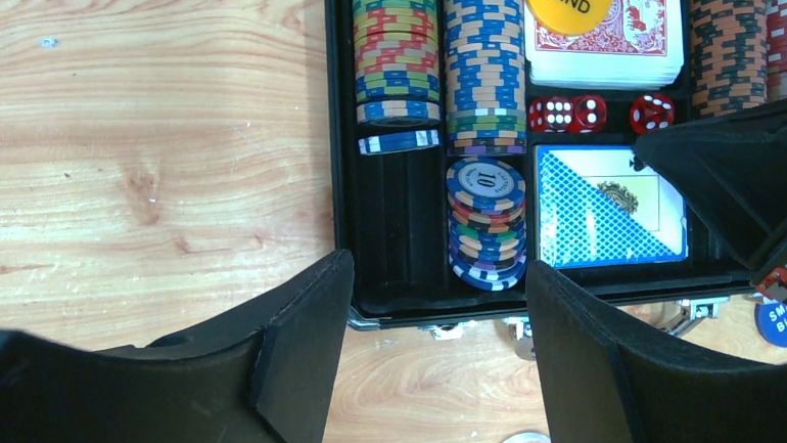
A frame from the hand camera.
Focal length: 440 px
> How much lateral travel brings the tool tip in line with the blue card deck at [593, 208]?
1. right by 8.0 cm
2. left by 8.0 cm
1. right by 8.0 cm
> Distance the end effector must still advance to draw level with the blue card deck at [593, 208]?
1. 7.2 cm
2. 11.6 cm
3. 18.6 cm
1. 7.2 cm
